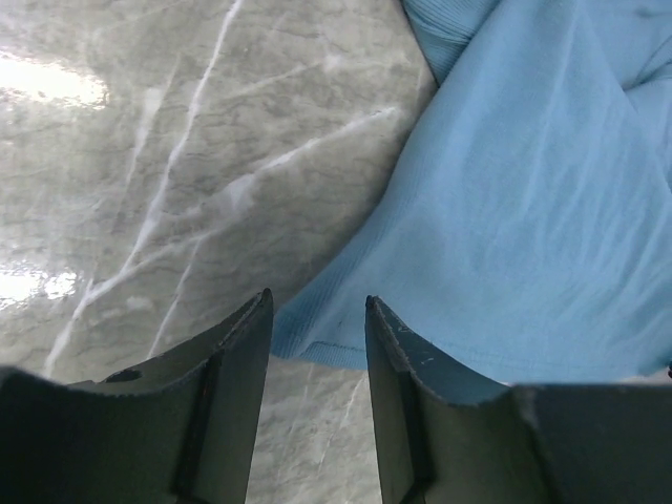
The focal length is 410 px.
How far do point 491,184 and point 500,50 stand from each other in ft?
0.194

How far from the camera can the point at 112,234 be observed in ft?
0.472

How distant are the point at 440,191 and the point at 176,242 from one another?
0.112 m

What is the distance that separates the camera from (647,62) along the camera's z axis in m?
0.271

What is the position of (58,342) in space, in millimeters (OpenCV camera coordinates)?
(-97, 31, 143)

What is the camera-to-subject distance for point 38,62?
124 mm

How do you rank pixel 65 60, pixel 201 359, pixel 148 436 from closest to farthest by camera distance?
1. pixel 148 436
2. pixel 201 359
3. pixel 65 60

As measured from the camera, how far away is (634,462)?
0.098ft

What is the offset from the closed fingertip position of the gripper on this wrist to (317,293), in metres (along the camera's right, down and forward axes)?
(-0.001, -0.002, 0.022)

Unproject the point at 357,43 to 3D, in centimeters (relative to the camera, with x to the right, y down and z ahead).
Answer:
(1.0, -8.9, 17.2)

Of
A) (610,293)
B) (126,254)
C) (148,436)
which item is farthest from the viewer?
(610,293)

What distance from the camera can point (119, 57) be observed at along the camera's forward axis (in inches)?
5.26

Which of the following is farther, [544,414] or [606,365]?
[606,365]

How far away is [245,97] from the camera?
0.509ft

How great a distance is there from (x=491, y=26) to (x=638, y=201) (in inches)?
6.30

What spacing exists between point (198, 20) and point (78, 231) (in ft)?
0.276

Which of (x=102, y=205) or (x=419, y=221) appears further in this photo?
(x=419, y=221)

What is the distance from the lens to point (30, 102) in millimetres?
125

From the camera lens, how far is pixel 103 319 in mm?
148

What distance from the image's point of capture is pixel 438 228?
18.7 cm

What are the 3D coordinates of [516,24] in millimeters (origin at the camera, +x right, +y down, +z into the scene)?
(81, -103, 182)

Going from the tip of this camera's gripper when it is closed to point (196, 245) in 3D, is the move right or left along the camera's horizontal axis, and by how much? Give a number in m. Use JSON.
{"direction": "left", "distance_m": 0.047}

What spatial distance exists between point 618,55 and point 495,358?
205 millimetres

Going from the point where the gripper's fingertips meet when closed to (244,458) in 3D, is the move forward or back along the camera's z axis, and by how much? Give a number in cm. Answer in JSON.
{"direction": "back", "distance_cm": 4.2}

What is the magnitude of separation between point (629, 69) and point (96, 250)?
32.2 cm

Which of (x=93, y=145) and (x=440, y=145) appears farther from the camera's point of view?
(x=440, y=145)

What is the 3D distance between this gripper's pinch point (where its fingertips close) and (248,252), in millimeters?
40
